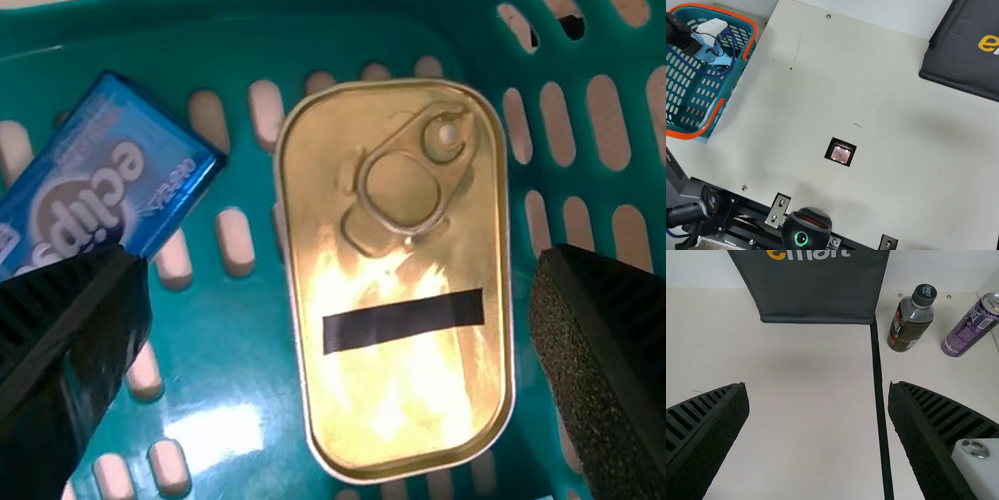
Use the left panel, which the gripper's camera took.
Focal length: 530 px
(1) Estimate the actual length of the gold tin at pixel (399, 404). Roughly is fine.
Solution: I'd guess 10 cm.
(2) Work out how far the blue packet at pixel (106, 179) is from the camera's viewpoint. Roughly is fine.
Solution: Approximately 14 cm.
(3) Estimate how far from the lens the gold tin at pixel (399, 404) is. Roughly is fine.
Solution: 14 cm.
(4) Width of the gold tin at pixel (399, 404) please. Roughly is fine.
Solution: 6 cm
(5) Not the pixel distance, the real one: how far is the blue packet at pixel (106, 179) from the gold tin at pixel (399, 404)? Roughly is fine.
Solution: 10 cm
